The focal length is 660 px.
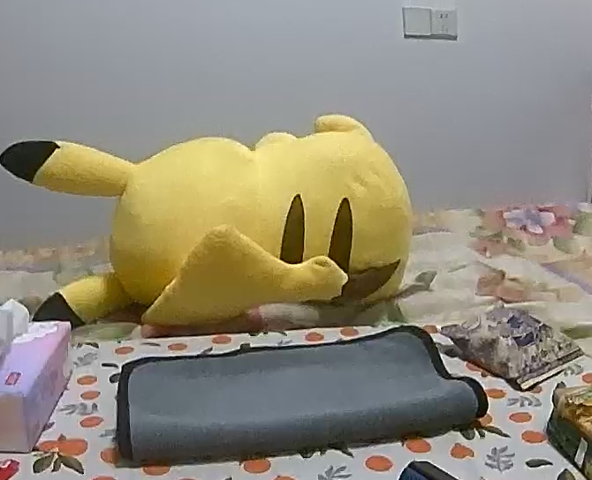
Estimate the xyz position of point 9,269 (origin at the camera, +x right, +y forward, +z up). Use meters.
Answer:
(-0.469, 1.010, -0.043)

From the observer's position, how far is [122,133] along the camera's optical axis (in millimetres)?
1803

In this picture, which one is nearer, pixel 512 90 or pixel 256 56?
pixel 256 56

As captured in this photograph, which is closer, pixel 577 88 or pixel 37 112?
pixel 37 112

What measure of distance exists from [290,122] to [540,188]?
0.859 metres

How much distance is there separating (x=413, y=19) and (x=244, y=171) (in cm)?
127.4

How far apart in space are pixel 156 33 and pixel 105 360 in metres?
1.321

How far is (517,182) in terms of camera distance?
6.738ft

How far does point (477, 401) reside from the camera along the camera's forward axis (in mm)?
521

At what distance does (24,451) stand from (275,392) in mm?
220

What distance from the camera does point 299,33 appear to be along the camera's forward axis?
182.9cm

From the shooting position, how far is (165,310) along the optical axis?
753mm

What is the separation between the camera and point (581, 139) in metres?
2.057

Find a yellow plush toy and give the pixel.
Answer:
(245, 227)

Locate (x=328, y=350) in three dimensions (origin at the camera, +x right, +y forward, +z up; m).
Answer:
(0.033, 0.658, -0.111)

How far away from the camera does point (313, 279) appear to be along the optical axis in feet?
2.505

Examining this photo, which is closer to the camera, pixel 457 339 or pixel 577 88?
pixel 457 339

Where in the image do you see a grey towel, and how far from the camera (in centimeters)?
[285, 394], 55.6 centimeters

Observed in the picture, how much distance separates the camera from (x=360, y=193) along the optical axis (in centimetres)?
81.2
